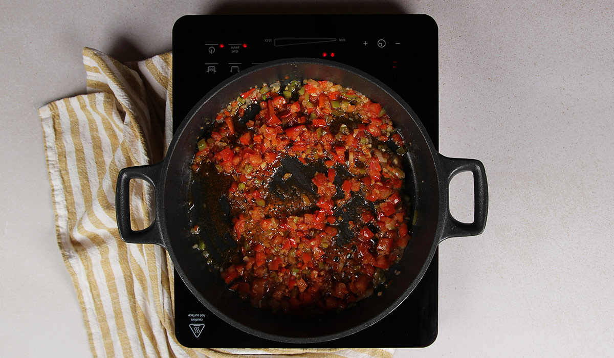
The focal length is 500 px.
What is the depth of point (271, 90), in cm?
57.7
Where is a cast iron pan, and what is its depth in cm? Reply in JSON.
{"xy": [214, 215], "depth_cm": 57.2}
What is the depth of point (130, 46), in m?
0.59
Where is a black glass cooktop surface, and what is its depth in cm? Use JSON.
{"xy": [310, 39], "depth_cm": 55.0}
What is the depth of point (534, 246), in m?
0.59
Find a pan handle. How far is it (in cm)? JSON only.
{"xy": [478, 196], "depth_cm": 48.8}
